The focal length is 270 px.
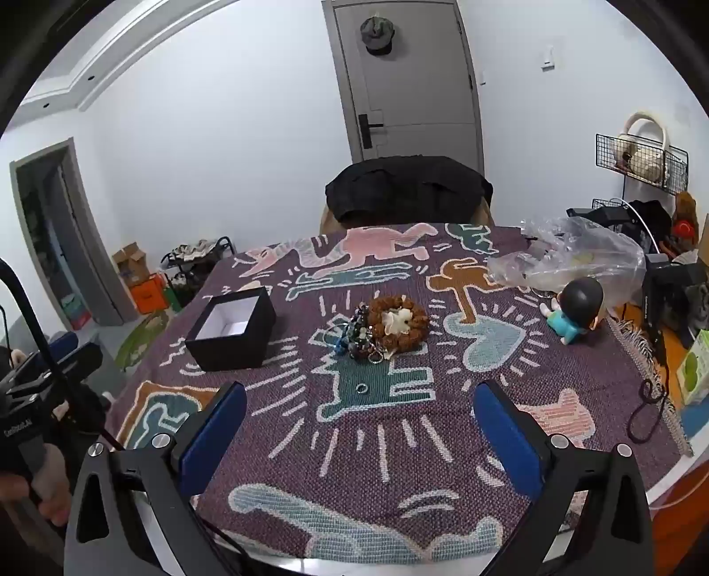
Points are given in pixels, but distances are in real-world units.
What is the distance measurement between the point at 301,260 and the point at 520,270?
17.75 inches

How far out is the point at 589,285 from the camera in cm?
23.8

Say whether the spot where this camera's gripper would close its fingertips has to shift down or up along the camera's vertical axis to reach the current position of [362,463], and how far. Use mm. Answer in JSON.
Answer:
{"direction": "down", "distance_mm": 108}

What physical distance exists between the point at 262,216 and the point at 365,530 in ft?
6.458

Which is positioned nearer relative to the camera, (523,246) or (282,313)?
(282,313)

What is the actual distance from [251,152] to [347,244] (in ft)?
4.859

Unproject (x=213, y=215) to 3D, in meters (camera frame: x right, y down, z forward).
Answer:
(-1.104, -0.680, 1.785)

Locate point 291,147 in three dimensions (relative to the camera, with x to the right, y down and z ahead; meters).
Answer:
(-0.441, -1.030, 1.537)

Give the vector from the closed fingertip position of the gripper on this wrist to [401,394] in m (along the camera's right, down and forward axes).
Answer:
(0.045, 0.059, 0.149)

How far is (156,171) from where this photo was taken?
153.1 cm

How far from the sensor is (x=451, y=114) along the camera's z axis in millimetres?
1370

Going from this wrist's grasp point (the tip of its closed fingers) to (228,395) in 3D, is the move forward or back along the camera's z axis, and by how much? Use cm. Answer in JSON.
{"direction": "back", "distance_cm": 3.9}

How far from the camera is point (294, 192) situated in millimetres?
1720

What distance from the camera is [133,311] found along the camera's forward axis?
210.6 centimetres

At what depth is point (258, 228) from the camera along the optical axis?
1.867 m

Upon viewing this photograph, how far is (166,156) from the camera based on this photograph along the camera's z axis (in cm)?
147.7

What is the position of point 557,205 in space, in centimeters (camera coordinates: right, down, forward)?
(83.8, -41.9, 87.0)

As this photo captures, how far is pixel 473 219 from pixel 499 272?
14.27 inches

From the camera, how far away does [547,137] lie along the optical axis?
0.777 meters

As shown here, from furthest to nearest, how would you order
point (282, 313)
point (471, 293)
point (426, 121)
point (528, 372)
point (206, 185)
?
1. point (206, 185)
2. point (426, 121)
3. point (282, 313)
4. point (471, 293)
5. point (528, 372)

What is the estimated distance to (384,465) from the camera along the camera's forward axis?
0.217 m

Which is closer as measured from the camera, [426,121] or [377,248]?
[377,248]

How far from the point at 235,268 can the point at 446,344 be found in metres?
0.531

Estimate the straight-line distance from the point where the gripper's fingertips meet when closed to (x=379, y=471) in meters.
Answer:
0.140

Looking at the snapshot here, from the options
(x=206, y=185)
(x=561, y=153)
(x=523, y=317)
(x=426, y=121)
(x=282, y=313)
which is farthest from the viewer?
(x=206, y=185)

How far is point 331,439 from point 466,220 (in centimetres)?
64.9

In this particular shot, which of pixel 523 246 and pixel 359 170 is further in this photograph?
pixel 359 170
